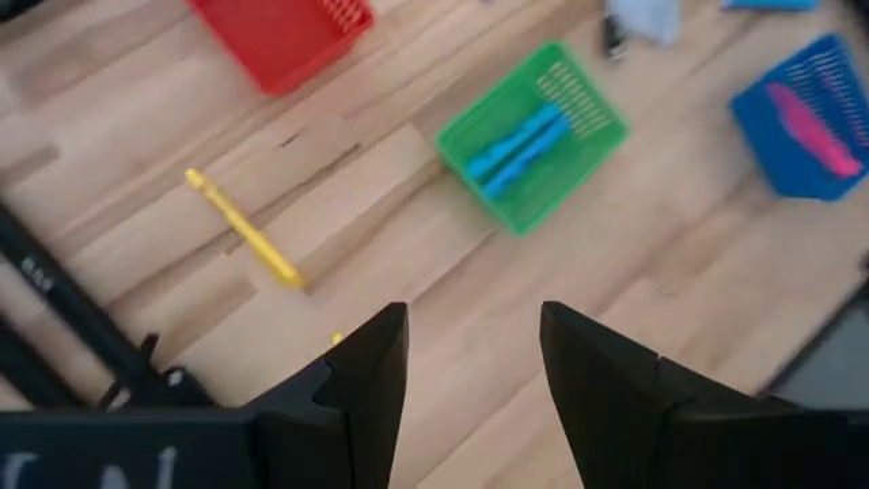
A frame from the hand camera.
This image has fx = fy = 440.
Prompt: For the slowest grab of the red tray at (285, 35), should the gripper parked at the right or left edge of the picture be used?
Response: right

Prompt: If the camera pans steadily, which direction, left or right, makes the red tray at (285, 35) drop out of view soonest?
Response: right

